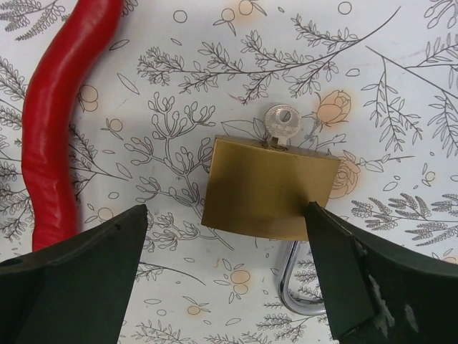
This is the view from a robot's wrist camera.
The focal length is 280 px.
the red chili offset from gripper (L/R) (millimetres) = left by 62
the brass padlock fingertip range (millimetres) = 25
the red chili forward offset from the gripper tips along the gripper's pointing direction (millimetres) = 41
